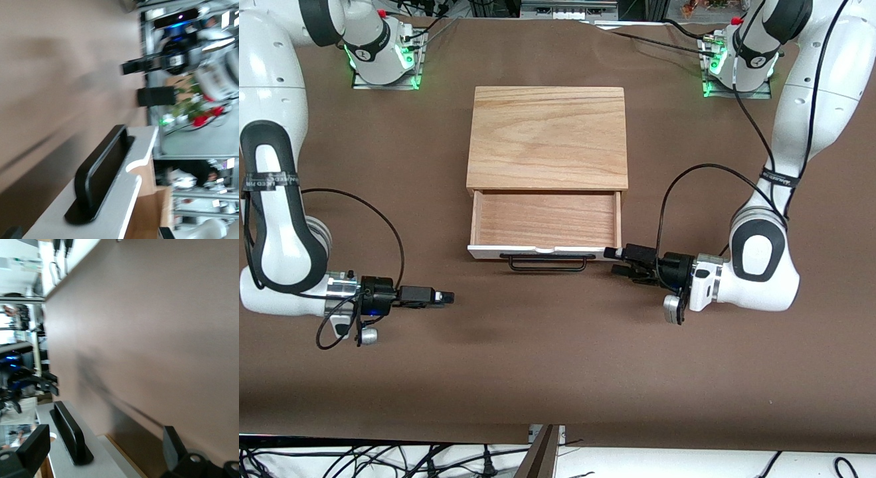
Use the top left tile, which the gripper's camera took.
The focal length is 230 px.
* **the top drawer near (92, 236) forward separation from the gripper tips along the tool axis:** 1 inch
